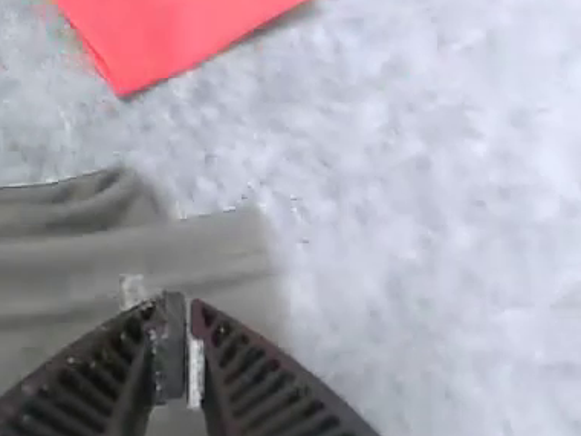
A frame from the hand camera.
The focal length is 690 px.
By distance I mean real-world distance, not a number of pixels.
- Between the point at x=3, y=49 and the point at x=274, y=46, what's the distance?
- The direct distance between the point at x=3, y=49 and the point at x=274, y=46 works out to 8.0 cm.
- Between the point at x=150, y=322 and the point at x=327, y=315, what's the distance?
- The direct distance between the point at x=150, y=322 and the point at x=327, y=315 works out to 9.3 cm.
- Between the point at x=540, y=337 and the point at x=512, y=421, what's the distance?
- The direct distance between the point at x=540, y=337 and the point at x=512, y=421 works out to 3.0 cm.
- Find the distance between the point at x=511, y=309 and the camera.
- The point at x=511, y=309 sits 23.6 cm from the camera.
- What's the distance to the point at x=327, y=315 from the camera position?
- Looking through the camera, the point at x=327, y=315 is about 20.8 cm away.
- Compare the point at x=150, y=322 with the point at x=512, y=421: which one is closer to the camera?
- Of the point at x=150, y=322 and the point at x=512, y=421, the camera is closer to the point at x=150, y=322.
